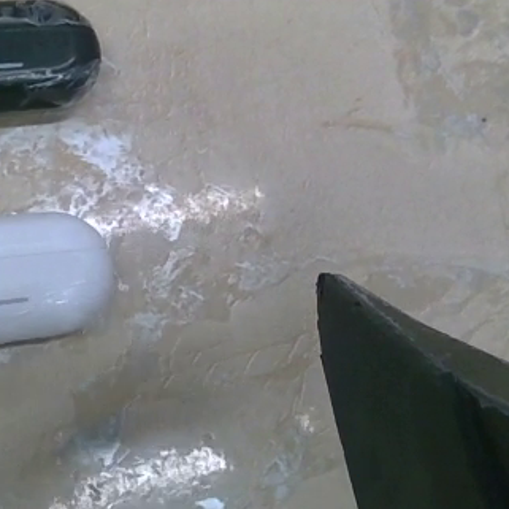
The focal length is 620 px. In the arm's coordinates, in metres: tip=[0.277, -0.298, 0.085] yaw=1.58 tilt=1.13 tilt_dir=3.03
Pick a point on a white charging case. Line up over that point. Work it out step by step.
White charging case: at (35, 273)
Spot straight below the gripper: (99, 303)
Offset right in the picture ~ -0.021 m
Offset up in the picture ~ 0.008 m
Picture right, in the arm's axes = (cos(yaw), sin(yaw)) = (cos(1.58), sin(1.58)) = (-0.009, 1.000)
Picture up, in the arm's axes = (-sin(yaw), cos(yaw)) = (-1.000, -0.009)
Move = offset right * picture right + offset up * picture up = -0.021 * (-0.009, 1.000) + 0.008 * (-1.000, -0.009) = (-0.008, -0.021) m
Target = tip + move = (0.277, -0.298) + (-0.008, -0.021) = (0.269, -0.319) m
Distance to move = sqrt((-0.008)**2 + (-0.021)**2) = 0.022 m
Lined up to begin with (within 0.02 m)? 0.022 >= 0.02, so no
